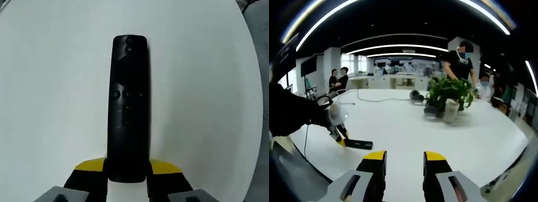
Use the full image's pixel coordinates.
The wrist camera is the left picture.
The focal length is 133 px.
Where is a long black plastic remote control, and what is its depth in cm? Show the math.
Position in the image: (129, 108)
Edge pixels: (108, 107), (149, 110)
Size in the image = sqrt((149 - 108)^2 + (110 - 107)^2) = 41 px
Actual size ≈ 3.7 cm
Distance = focal length * actual size / size in the image = 133 * 3.7 / 41 = 12.0 cm
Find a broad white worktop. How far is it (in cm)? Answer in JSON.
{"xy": [47, 95], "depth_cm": 14.2}
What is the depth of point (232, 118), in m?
0.124
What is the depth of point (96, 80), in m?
0.142
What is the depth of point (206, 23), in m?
0.152
